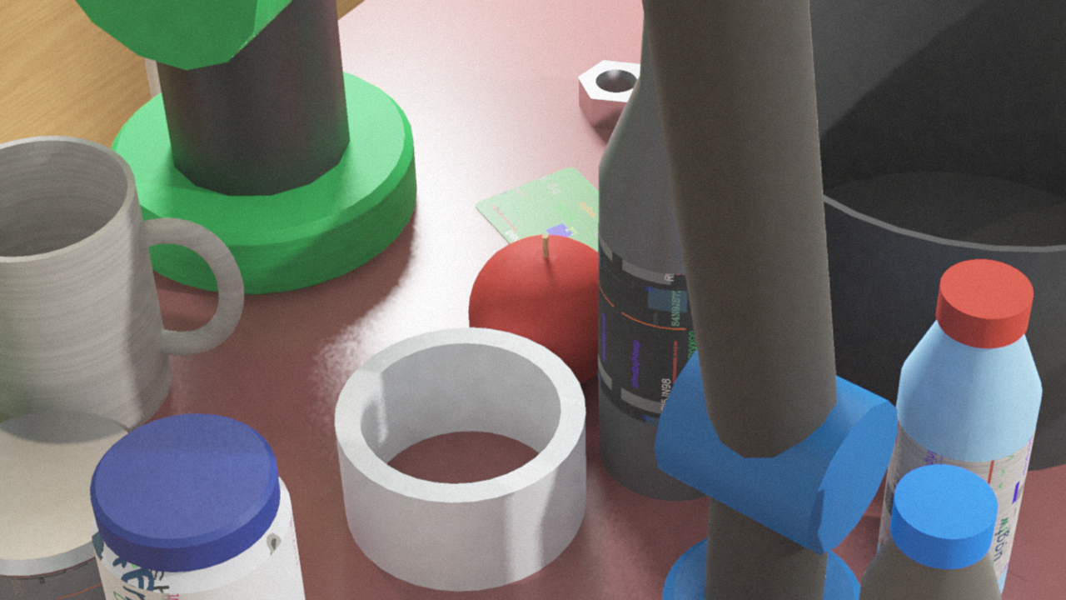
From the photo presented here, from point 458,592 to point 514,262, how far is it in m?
0.14

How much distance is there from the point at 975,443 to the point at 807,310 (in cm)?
13.0

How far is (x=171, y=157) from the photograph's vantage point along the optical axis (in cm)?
89.1

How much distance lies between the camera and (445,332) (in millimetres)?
778

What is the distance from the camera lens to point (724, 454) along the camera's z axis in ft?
2.04

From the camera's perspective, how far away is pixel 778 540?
64.2 centimetres

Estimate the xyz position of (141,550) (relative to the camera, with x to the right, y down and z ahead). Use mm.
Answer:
(-119, 76, 605)

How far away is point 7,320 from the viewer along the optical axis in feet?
2.48

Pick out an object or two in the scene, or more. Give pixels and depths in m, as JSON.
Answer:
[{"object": "bottle", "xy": [972, 393], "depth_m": 0.656}, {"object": "jar", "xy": [193, 514], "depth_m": 0.609}]

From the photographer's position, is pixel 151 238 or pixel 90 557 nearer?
pixel 90 557

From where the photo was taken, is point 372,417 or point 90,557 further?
point 372,417

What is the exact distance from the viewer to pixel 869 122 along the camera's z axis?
89.8cm

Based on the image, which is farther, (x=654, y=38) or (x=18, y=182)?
(x=18, y=182)

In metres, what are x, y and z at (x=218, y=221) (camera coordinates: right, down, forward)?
(-0.136, -0.034, 0.855)

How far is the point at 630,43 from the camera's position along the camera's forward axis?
1.01m

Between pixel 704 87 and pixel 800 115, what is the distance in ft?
0.10

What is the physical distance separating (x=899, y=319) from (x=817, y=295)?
0.18 m

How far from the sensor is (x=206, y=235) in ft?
2.54
